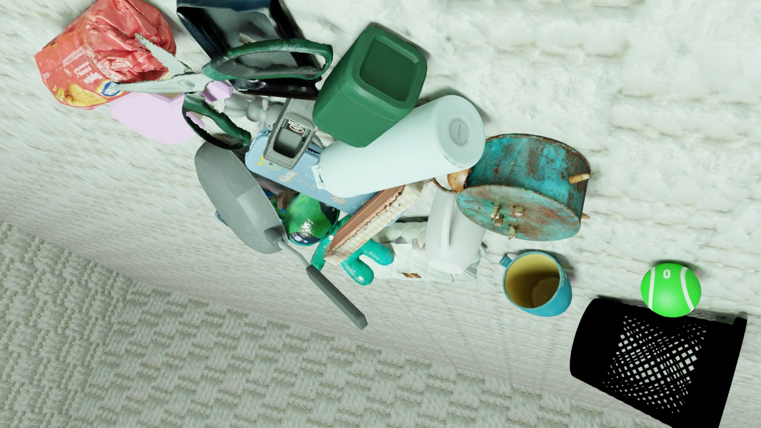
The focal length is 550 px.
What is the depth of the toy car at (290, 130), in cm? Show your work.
Opposite edges: (310, 100), (279, 165)
Physical size parallel to the image plane ≈ 7.2 cm
Size in pixels = √((310 - 279)² + (165 - 100)²) = 72 px
Distance = focal length × physical size / size in pixels = 550 × 7.2 / 72 = 55.0 cm
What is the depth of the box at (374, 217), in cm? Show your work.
Opposite edges: (332, 263), (423, 180)
Physical size parallel to the image plane ≈ 14.5 cm
Size in pixels = √((423 - 332)² + (263 - 180)²) = 123 px
Distance = focal length × physical size / size in pixels = 550 × 14.5 / 123 = 64.8 cm
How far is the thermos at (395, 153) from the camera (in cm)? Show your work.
Opposite edges: (315, 181), (483, 124)
Physical size parallel to the image plane ≈ 17.7 cm
Size in pixels = √((483 - 315)² + (181 - 124)²) = 177 px
Distance = focal length × physical size / size in pixels = 550 × 17.7 / 177 = 55.0 cm
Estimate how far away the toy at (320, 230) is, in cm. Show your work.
Opposite edges: (271, 197), (371, 283)
Physical size parallel to the image plane ≈ 18.2 cm
Size in pixels = √((371 - 271)² + (283 - 197)²) = 132 px
Distance = focal length × physical size / size in pixels = 550 × 18.2 / 132 = 75.8 cm
